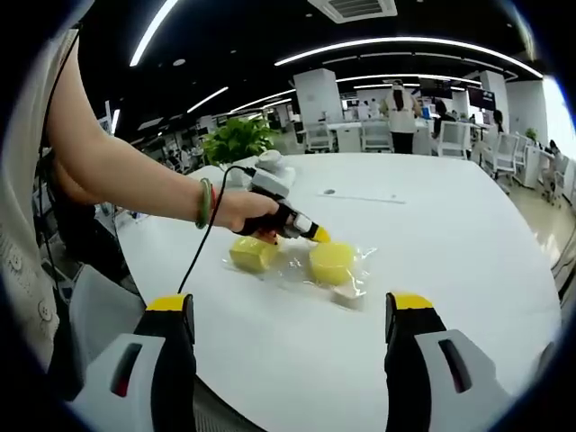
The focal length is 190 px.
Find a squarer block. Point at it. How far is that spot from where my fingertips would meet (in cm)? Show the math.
Where the fingertips would meet: at (305, 290), depth ≈ 12.8 cm
Squarer block: at (253, 256), depth ≈ 34.9 cm
Ahead = object depth - fingertip depth = 34.9 - 12.8 = 22.1 cm
Right of the fingertips ≈ -7.9 cm
Down from the fingertips ≈ 2.6 cm
Distance = sqrt(ahead^2 + right^2 + down^2) = sqrt(22.1^2 + (-7.9)^2 + 2.6^2) = 23.6 cm
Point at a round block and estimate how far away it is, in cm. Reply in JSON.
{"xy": [332, 261], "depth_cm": 29.4}
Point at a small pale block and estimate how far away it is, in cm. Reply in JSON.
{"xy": [346, 296], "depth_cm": 26.3}
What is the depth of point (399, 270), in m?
0.280
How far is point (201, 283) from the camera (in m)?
0.356
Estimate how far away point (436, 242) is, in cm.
30.2
